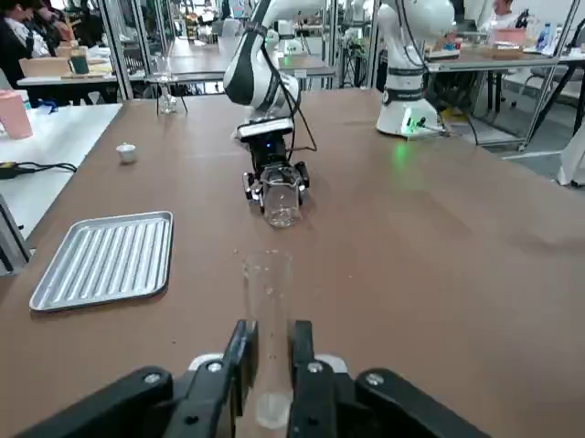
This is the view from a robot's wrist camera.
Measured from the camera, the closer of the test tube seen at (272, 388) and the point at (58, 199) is the test tube seen at (272, 388).
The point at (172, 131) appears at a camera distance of 123.4 centimetres.
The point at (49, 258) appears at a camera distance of 63.1 centimetres.
